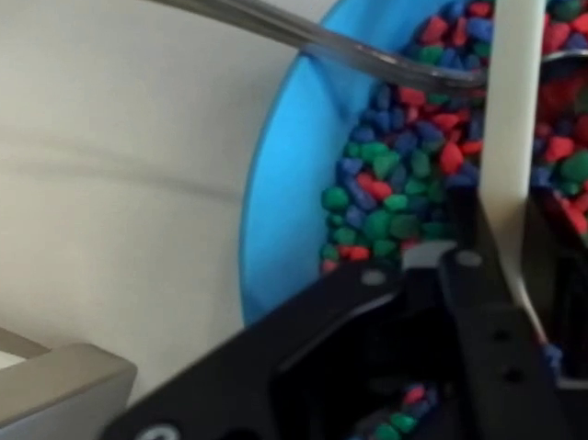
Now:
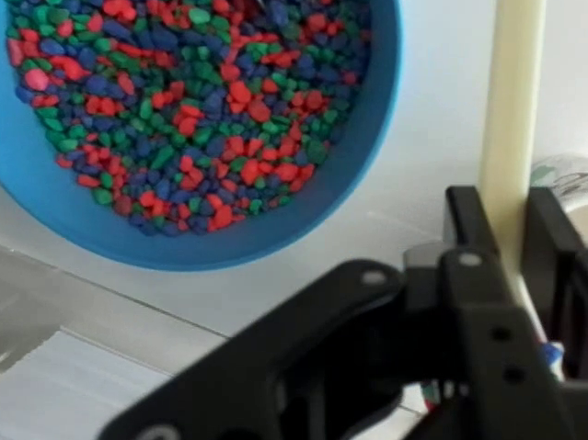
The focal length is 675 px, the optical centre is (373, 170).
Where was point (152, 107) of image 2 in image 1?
hidden
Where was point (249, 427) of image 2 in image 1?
on the gripper
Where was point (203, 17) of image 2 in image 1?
out of view
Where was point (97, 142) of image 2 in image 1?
hidden
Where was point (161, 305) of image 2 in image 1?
out of view
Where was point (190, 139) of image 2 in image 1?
out of view
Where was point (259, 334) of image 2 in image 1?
on the gripper
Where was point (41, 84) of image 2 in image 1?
hidden
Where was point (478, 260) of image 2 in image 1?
on the gripper
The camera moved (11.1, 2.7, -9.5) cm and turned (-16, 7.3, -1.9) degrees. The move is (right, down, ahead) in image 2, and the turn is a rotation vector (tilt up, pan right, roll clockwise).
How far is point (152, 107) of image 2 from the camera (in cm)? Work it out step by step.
In image 1: hidden, so can't triangulate
Depth ~ 28.7 cm
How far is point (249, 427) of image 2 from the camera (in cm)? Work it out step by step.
In image 1: it moves with the camera, so can't triangulate
Depth ~ 8.7 cm
